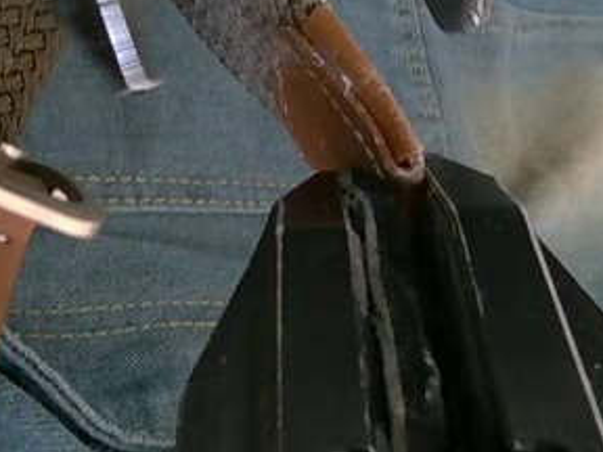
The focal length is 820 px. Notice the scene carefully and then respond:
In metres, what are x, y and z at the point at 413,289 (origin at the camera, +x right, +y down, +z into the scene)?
(0.010, 0.005, 0.073)

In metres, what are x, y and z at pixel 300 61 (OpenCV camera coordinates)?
(0.000, -0.019, 0.090)

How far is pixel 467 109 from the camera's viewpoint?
0.342m

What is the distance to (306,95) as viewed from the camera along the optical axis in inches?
3.60

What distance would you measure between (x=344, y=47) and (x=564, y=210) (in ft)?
0.964

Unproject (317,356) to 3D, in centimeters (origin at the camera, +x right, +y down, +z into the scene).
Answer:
(0.1, 0.9, 6.2)

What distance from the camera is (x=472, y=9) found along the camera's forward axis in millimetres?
147

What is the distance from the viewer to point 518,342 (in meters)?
0.063

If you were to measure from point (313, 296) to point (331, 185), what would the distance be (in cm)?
1.8

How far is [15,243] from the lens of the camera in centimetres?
13.6

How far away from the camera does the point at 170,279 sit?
0.742ft

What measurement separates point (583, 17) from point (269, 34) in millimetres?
383

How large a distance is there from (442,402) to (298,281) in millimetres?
15

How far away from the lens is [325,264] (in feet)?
0.230

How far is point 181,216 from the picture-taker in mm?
236

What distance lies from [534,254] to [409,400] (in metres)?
0.017

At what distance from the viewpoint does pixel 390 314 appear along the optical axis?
0.231 feet
